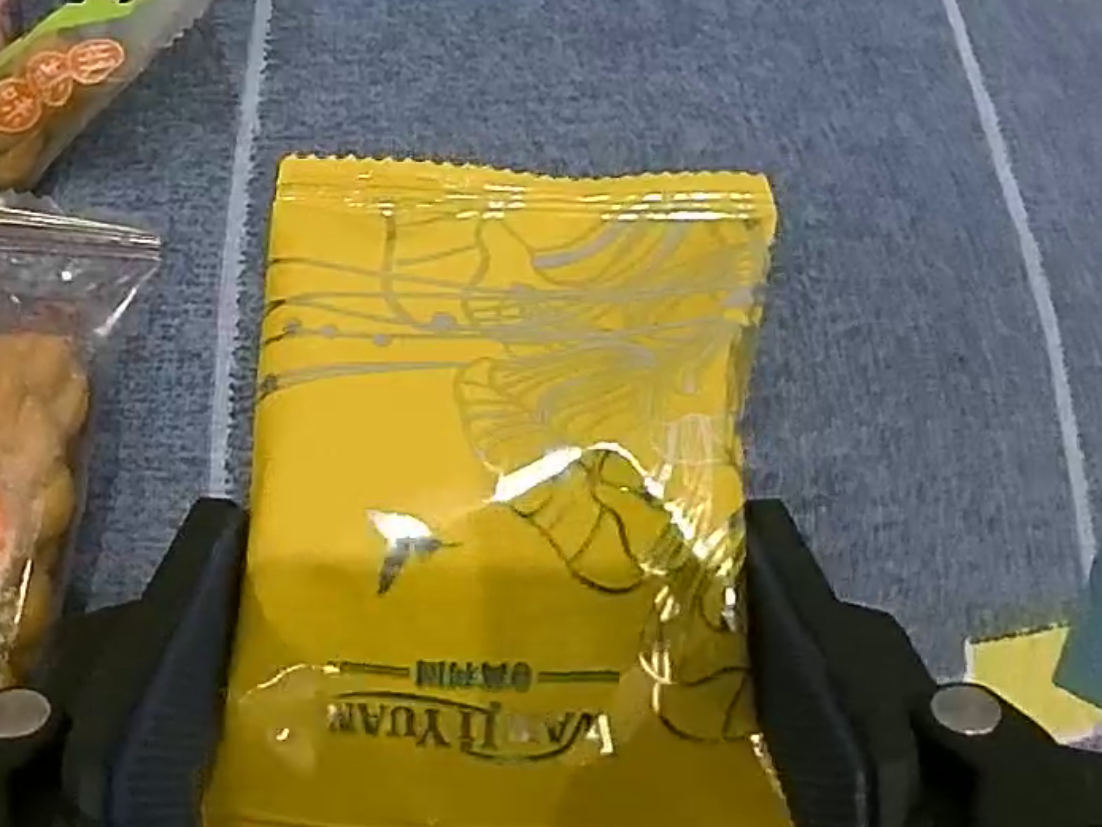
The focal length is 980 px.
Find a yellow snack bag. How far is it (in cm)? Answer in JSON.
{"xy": [488, 672], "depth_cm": 10.0}
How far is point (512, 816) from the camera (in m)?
0.097
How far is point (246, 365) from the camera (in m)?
0.135
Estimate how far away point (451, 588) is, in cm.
10.3
